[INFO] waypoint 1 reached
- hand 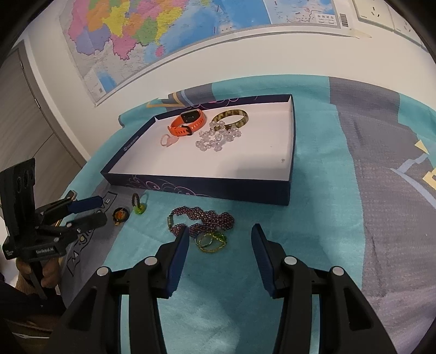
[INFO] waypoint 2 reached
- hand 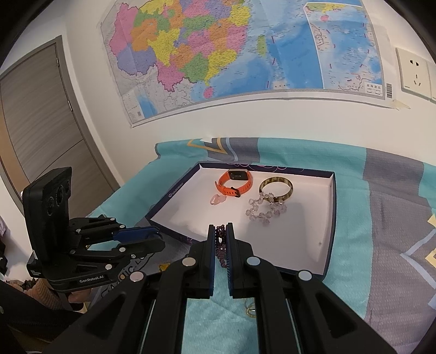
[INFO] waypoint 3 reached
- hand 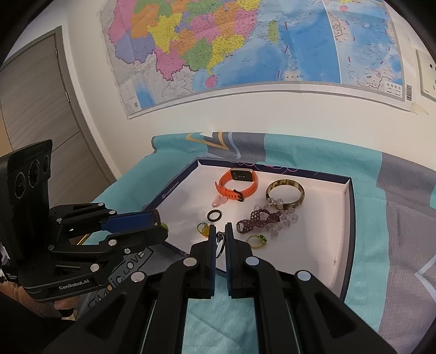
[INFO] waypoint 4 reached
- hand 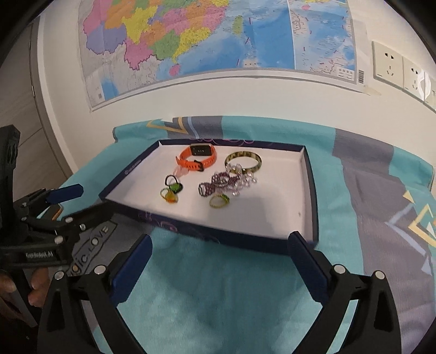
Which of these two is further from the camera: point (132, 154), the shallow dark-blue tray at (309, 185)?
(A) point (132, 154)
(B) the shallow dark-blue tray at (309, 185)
A
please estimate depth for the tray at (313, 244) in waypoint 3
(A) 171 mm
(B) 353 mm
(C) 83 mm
A
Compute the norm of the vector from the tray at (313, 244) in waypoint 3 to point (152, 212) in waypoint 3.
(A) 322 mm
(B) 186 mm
B
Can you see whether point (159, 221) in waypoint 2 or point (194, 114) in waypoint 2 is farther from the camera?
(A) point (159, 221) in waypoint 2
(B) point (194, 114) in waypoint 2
B
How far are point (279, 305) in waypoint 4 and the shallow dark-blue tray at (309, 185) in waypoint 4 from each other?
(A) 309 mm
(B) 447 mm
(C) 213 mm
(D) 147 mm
D
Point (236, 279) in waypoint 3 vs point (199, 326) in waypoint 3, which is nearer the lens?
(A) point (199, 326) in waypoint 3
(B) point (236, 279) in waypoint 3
B
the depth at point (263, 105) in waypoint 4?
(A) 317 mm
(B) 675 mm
A
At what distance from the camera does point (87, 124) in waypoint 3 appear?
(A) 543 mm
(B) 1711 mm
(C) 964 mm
C
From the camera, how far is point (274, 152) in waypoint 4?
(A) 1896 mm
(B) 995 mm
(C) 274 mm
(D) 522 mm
C
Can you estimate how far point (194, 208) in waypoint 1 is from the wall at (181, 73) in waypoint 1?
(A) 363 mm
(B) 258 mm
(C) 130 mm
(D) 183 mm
A
